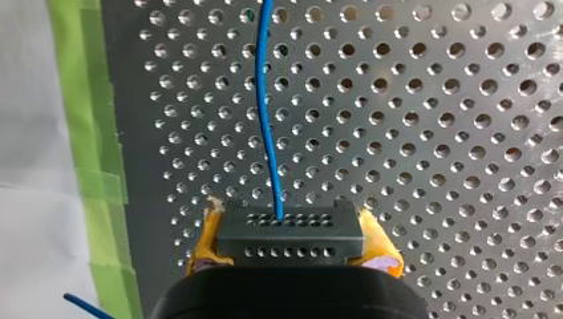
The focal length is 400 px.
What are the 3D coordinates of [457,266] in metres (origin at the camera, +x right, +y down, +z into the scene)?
(0.121, 0.066, 0.278)

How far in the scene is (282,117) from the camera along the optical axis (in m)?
0.264

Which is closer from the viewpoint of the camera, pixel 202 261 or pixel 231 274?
pixel 231 274

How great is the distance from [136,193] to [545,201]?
0.284m

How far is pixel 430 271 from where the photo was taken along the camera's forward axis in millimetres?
284

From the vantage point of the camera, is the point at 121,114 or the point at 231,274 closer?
the point at 231,274

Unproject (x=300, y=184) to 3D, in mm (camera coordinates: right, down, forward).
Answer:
(12, 9, 282)

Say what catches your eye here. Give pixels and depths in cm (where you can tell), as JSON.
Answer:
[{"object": "black connector", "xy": [291, 241], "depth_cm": 11.5}, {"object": "green tape", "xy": [86, 133], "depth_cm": 30.1}, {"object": "blue cable", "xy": [263, 100]}]

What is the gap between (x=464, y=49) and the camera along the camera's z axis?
22.5 centimetres

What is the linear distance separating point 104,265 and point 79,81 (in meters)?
0.162

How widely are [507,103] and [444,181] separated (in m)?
0.059

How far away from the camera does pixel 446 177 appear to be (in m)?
0.254

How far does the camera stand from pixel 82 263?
35.9 centimetres

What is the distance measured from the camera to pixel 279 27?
0.785ft

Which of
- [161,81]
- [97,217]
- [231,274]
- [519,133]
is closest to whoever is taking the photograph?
[231,274]

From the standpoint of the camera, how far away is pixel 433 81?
23.3 centimetres

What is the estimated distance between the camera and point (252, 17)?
0.241m

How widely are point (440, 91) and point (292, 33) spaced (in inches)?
3.66
